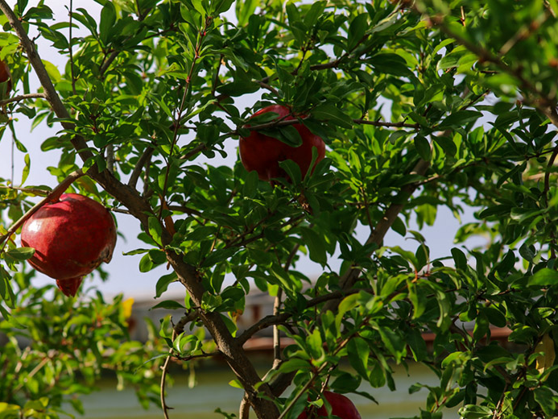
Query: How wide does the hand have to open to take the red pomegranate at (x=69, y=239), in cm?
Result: Approximately 8.6 cm
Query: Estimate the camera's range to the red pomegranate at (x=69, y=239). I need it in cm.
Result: Approximately 107.5 cm
